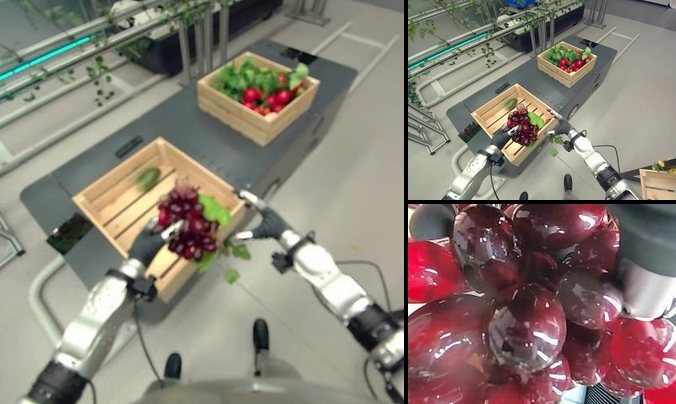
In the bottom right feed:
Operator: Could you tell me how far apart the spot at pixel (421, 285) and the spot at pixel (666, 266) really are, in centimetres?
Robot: 7.3 cm.
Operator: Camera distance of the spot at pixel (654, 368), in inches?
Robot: 3.6 in.
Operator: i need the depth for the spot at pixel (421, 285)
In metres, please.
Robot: 0.086 m.
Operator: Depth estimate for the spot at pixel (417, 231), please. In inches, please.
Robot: 3.9 in.
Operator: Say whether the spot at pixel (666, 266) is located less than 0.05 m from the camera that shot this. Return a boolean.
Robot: False
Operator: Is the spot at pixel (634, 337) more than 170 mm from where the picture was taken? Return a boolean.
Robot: False
